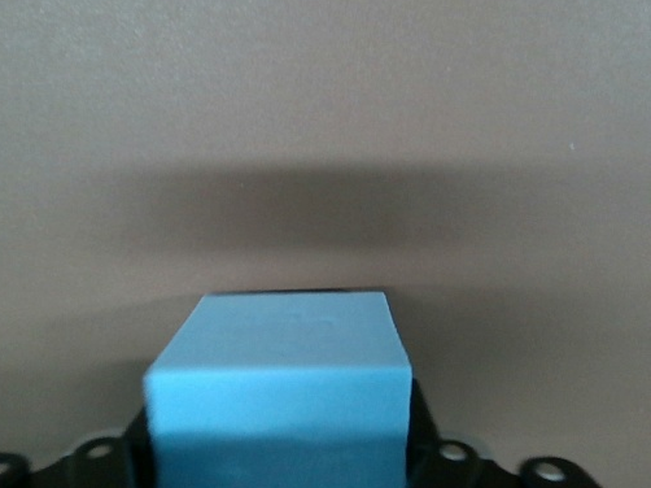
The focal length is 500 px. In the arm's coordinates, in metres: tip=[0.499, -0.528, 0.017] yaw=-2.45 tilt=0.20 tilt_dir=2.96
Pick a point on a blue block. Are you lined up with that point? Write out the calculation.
Blue block: at (282, 391)
Spot straight below the gripper: (291, 399)
Offset right in the picture: about -0.004 m
Offset up in the picture: about 0.031 m
Picture right, in the arm's axes = (cos(yaw), sin(yaw)) = (cos(-2.45), sin(-2.45)) = (-0.770, -0.638)
Picture up, in the arm's axes = (-sin(yaw), cos(yaw)) = (0.638, -0.770)
Move = offset right * picture right + offset up * picture up = -0.004 * (-0.770, -0.638) + 0.031 * (0.638, -0.770) = (0.023, -0.021) m
Goal = tip + move = (0.499, -0.528) + (0.023, -0.021) = (0.522, -0.549) m
Length of the move = sqrt(0.023^2 + (-0.021)^2) = 0.031 m
Lined up (within 0.02 m)? 0.031 >= 0.02, so no
